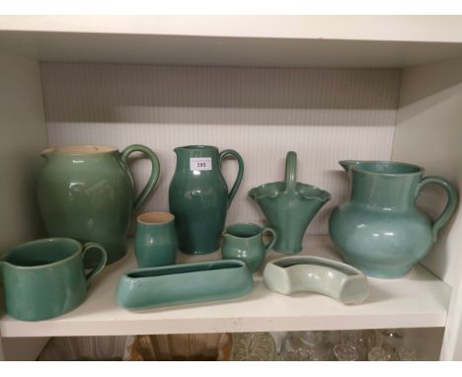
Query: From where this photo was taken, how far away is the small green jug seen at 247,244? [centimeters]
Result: 79.6 centimeters
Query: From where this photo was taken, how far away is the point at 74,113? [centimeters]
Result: 93.6 centimeters
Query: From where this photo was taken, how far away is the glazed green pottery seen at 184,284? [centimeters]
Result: 72.8 centimeters
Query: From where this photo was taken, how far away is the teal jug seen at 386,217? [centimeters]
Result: 78.9 centimeters
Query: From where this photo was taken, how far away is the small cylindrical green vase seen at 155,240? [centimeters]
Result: 77.8 centimeters
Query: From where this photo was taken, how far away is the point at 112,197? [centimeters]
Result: 80.1 centimeters
